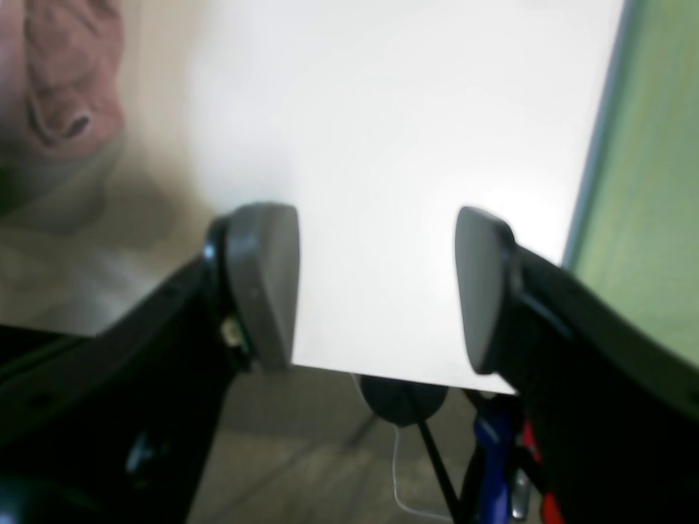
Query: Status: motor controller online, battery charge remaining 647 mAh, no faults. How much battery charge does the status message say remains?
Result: The status message says 647 mAh remains.
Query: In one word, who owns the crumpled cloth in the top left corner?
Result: Unknown
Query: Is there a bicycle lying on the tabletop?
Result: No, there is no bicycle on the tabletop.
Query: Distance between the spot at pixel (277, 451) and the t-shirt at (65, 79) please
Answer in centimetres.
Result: approximately 96.6 centimetres
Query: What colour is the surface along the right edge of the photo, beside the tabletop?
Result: It is green.
